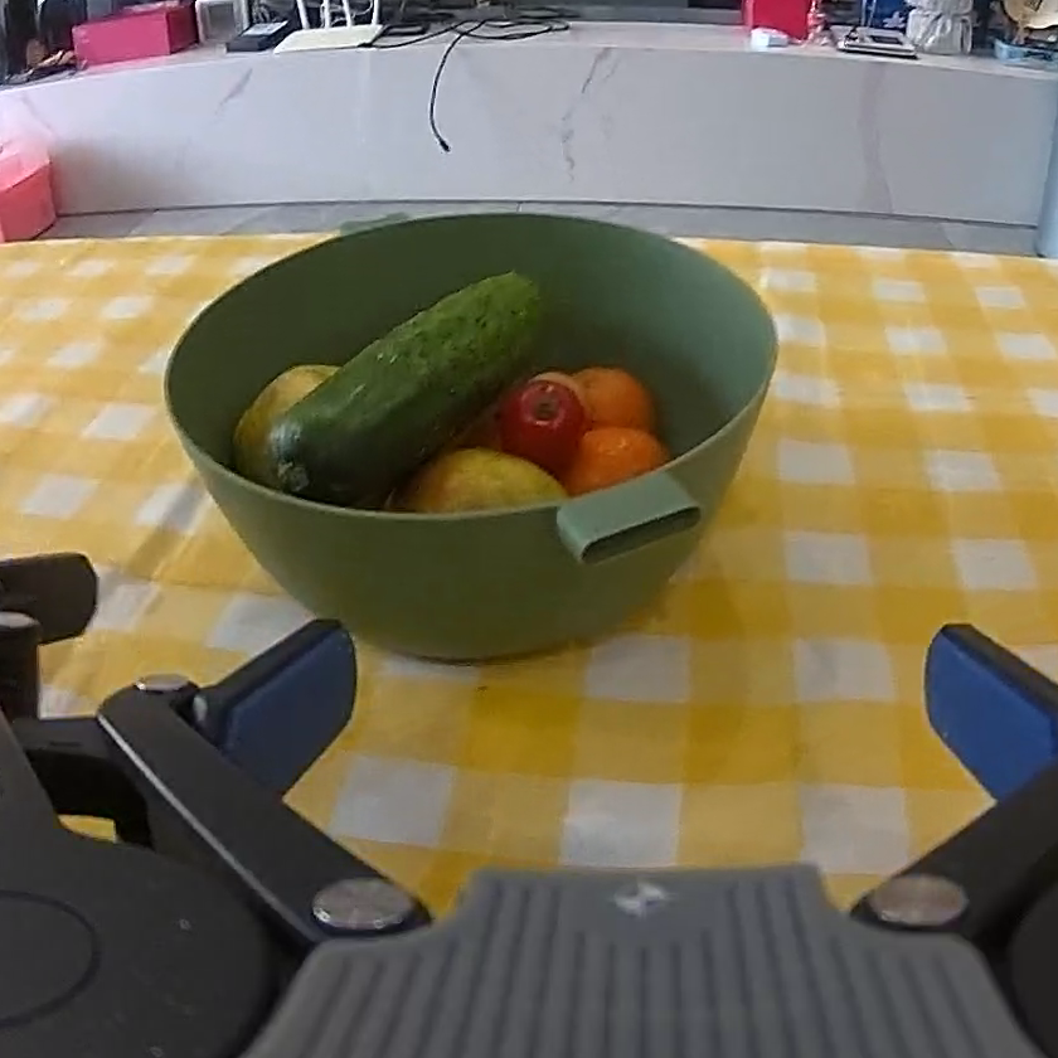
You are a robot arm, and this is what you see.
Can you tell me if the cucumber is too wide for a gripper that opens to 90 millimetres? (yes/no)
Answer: No
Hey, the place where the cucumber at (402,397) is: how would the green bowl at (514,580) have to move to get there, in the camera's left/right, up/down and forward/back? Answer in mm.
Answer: 35 millimetres to the left; 46 millimetres up; 23 millimetres forward
